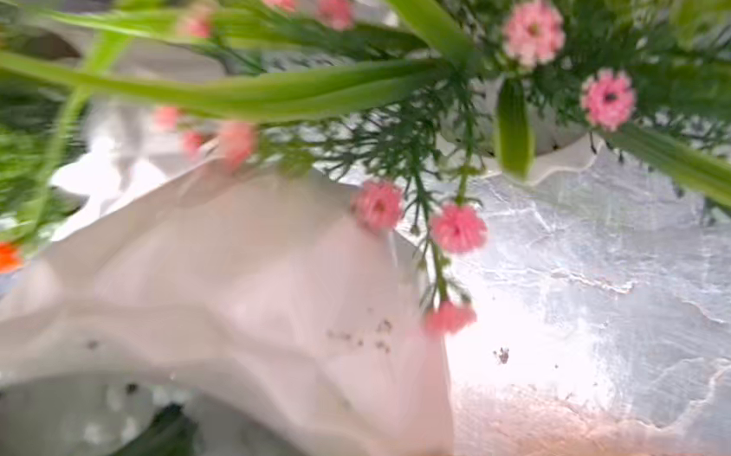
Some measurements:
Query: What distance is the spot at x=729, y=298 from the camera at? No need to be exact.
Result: ~24cm.
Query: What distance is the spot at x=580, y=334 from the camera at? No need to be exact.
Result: ~26cm.
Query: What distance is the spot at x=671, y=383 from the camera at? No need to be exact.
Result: ~26cm.
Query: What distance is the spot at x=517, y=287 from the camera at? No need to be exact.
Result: ~27cm.
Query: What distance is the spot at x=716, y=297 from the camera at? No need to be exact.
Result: ~24cm.
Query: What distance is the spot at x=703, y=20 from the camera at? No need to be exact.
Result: ~10cm.
